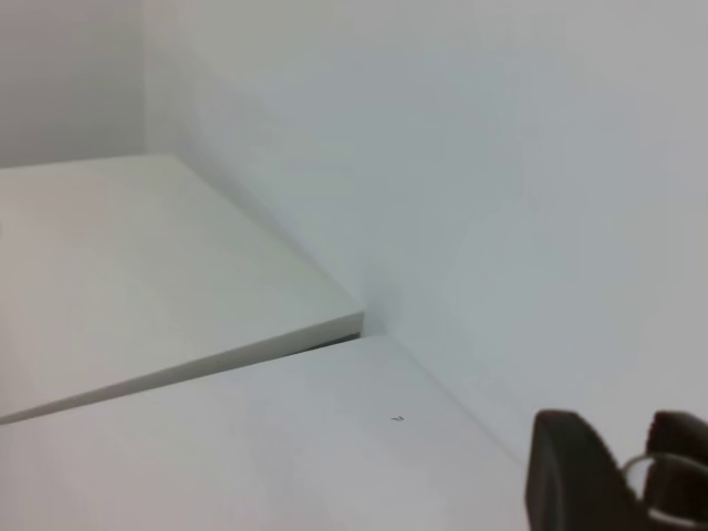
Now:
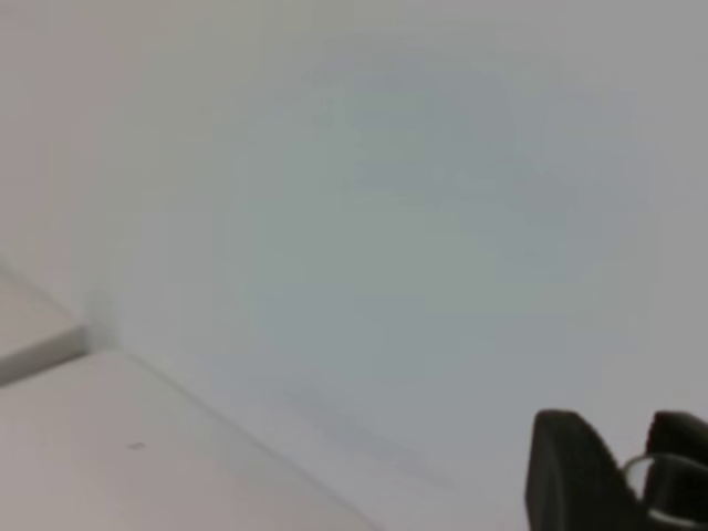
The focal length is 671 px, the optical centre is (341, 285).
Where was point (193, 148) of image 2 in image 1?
[460, 177]
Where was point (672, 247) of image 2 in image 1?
out of view
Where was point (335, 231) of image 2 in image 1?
[582, 267]
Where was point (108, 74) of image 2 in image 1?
[397, 106]
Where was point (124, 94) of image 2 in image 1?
[407, 124]
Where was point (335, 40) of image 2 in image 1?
[609, 108]
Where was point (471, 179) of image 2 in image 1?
out of view
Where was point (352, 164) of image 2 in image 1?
[607, 213]
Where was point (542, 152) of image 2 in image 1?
out of view
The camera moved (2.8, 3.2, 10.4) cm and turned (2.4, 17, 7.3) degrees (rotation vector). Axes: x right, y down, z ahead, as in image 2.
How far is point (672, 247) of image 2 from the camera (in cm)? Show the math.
Same point in image 1: out of view, so can't triangulate
Depth by eye ~ 33.0 cm
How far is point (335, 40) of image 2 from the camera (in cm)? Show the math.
Same point in image 1: (609, 108)
Lens distortion: small
Corrected for the turn = (609, 108) rotated by (-2.4, -17, -7.3) degrees = (375, 130)
Disparity in y = 130 - 40 = 90 px
Pixels from centre = 130 - 285 = -155 px
Depth = (focal length * move down - pixels from centre * move ahead) / disparity = (671 * 3.2 - (-155) * 10.4) / 90 = (2147.2 - (-1612)) / 90 = 3759.2 / 90 = 41.8 cm
